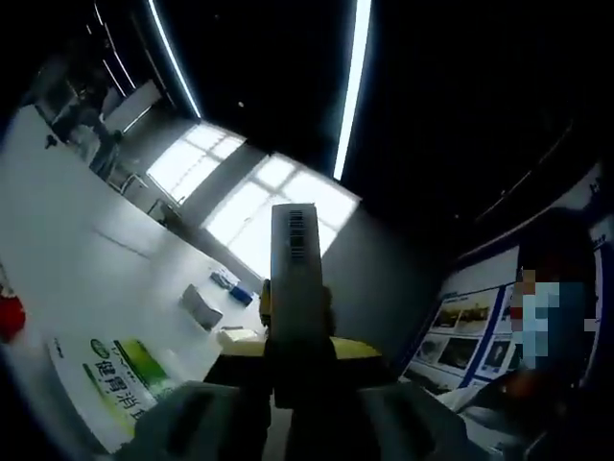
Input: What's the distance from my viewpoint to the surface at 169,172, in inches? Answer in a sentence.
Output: Seen from the camera, the surface at 169,172 lies at a depth of 130.3 inches.
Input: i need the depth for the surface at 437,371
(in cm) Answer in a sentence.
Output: Along the camera's viewing axis, the surface at 437,371 is 114.9 centimeters out.
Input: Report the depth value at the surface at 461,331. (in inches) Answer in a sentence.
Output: The surface at 461,331 sits 47.8 inches from the camera.
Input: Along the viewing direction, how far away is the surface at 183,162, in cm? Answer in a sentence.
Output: From where the picture was taken, the surface at 183,162 is about 335.9 centimeters away.
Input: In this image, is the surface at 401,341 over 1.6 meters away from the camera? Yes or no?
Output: yes
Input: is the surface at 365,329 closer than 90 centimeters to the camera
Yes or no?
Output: no
